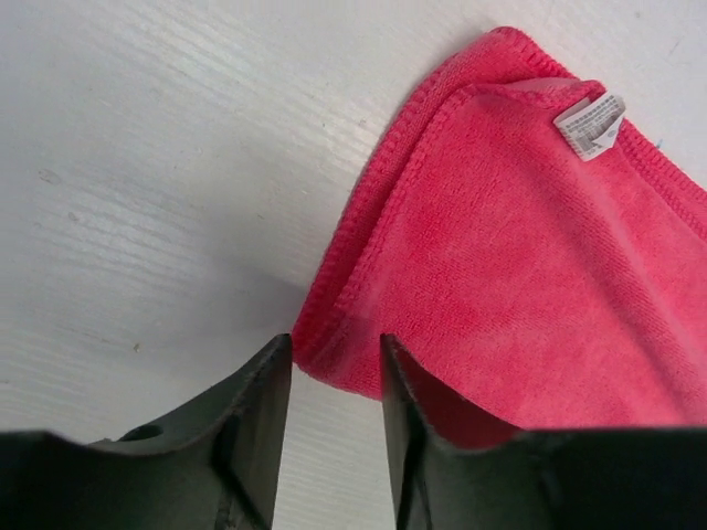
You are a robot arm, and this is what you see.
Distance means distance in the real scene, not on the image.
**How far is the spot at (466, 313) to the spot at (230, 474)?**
5.0 inches.

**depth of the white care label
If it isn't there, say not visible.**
5.9 inches.

